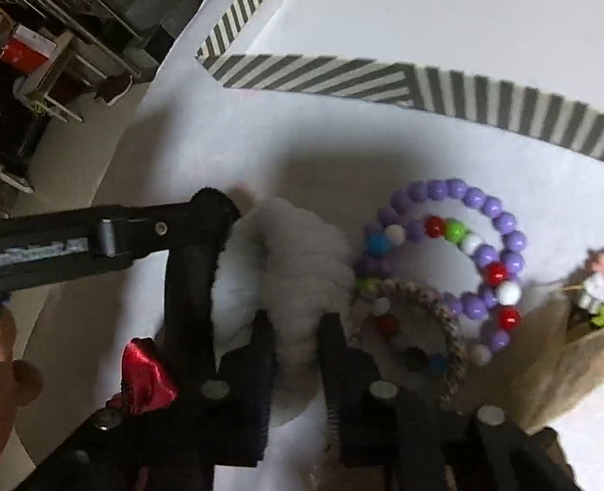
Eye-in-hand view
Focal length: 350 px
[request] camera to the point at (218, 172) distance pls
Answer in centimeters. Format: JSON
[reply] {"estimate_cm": 21}
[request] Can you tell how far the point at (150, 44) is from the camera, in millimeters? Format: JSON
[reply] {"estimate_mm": 1719}
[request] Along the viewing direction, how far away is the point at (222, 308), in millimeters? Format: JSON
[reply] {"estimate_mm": 131}
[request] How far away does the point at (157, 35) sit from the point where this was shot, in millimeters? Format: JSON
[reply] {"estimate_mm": 1724}
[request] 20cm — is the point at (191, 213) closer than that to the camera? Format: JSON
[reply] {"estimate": true}
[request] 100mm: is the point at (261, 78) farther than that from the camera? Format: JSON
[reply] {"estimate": true}
